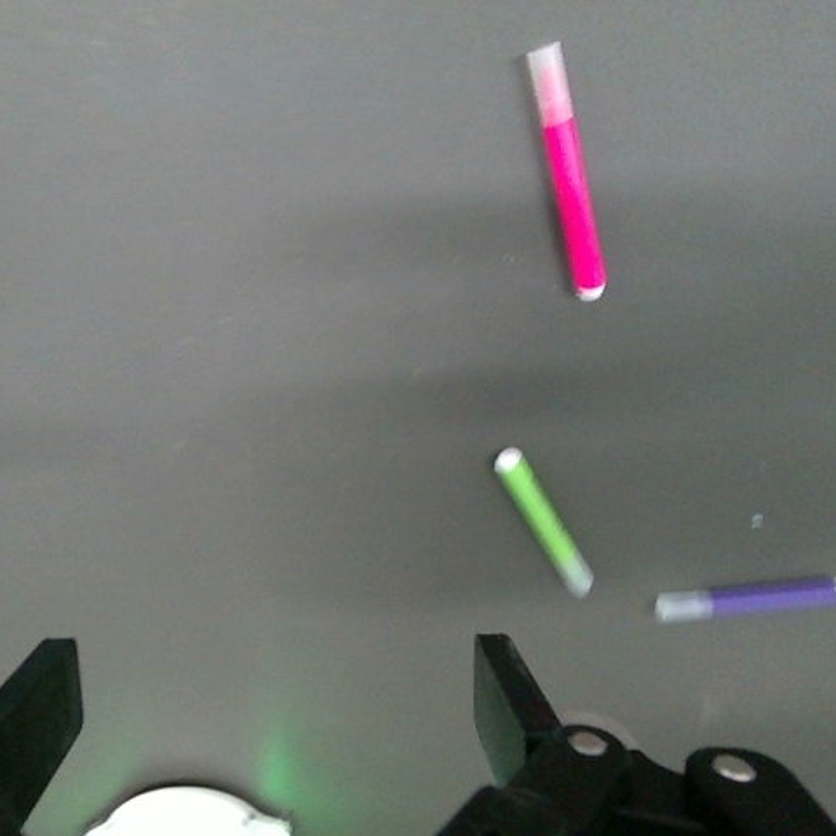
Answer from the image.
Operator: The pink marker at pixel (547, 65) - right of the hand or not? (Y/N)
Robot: Y.
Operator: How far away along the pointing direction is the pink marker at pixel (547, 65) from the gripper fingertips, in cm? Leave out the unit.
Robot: 18.3
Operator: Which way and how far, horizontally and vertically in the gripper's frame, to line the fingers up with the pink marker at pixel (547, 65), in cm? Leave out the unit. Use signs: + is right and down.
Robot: (12.0, -22.3)
